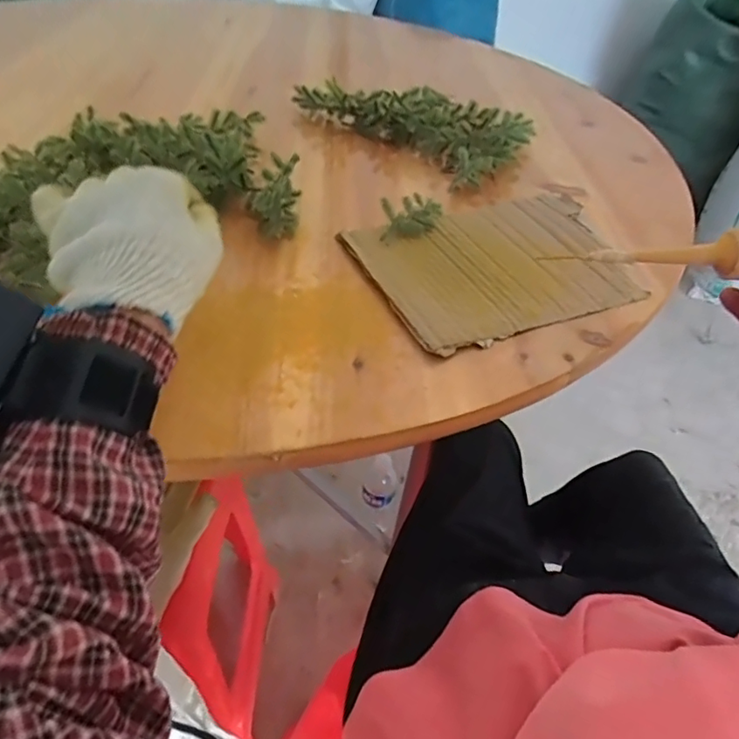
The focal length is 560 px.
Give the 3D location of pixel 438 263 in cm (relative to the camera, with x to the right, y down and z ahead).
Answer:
(6.1, -9.4, 49.0)

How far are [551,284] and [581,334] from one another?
0.061 metres

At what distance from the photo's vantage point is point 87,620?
7.60 inches

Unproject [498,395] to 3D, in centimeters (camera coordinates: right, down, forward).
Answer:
(9.0, 1.8, 38.9)

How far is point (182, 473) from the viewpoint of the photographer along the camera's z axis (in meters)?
0.327

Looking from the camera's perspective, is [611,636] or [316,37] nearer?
[611,636]

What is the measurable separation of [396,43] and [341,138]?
54.0 centimetres

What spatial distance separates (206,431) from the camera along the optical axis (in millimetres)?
336

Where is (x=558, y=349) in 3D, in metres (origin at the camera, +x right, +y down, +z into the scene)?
(0.145, -0.015, 0.425)

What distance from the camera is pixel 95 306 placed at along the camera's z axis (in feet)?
0.837

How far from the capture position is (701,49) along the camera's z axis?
74.93 inches

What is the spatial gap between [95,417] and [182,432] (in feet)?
0.348

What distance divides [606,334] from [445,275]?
139mm

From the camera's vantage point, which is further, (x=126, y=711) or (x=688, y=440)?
(x=688, y=440)

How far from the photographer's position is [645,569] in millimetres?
499

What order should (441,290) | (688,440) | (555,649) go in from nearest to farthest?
(555,649)
(441,290)
(688,440)

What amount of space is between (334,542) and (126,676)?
37.56 inches

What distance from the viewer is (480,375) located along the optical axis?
0.403 m

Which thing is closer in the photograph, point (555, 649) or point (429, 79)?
point (555, 649)

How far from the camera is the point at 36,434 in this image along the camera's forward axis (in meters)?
0.220

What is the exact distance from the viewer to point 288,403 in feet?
1.183

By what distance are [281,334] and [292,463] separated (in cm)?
11.1

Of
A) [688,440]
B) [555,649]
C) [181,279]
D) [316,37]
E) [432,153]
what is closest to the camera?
[181,279]
